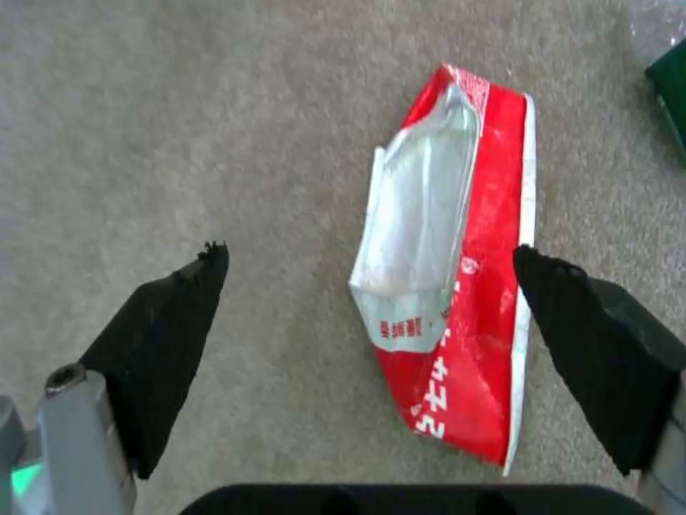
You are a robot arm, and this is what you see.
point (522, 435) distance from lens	0.197 m
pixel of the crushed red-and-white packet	(457, 286)
